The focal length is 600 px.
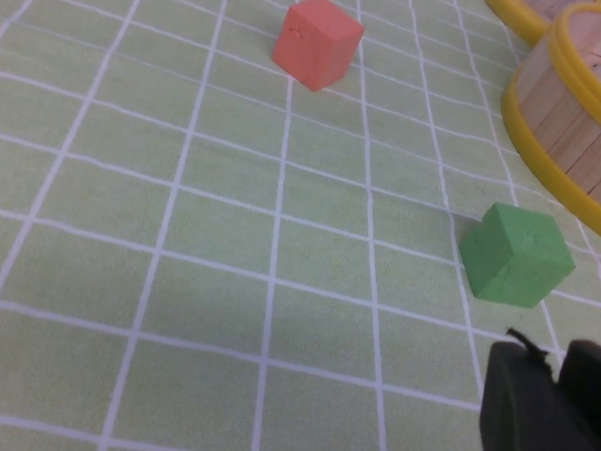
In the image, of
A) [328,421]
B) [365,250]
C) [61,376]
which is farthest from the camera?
[365,250]

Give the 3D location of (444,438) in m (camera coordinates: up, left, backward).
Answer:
(-0.082, -0.056, -0.229)

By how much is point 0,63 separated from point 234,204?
0.12 meters

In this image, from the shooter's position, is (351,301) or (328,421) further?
(351,301)

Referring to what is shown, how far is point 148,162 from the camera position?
0.892ft

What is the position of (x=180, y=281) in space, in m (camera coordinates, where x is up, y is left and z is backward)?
(-0.022, 0.047, -0.235)

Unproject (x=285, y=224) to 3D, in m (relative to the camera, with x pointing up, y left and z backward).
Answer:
(0.001, 0.007, -0.276)

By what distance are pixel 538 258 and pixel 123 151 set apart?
0.634 ft

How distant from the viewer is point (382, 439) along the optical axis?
220 millimetres

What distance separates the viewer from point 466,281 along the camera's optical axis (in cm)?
29.4

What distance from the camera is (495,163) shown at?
1.242 ft

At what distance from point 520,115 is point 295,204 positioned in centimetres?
20.1

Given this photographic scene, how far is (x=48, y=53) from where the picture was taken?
0.30 meters

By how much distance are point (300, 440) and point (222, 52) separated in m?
0.23

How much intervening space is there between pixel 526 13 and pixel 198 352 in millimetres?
457

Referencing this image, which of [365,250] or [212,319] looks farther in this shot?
[365,250]

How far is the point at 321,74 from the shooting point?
35.1cm

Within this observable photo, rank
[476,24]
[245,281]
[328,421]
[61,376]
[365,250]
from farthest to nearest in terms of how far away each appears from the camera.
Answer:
[476,24] > [365,250] > [245,281] > [328,421] > [61,376]

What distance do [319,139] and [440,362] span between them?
139mm

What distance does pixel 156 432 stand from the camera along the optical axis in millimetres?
193

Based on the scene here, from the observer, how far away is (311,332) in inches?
9.47

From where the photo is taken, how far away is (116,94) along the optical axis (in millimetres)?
294

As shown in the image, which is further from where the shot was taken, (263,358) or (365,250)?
(365,250)
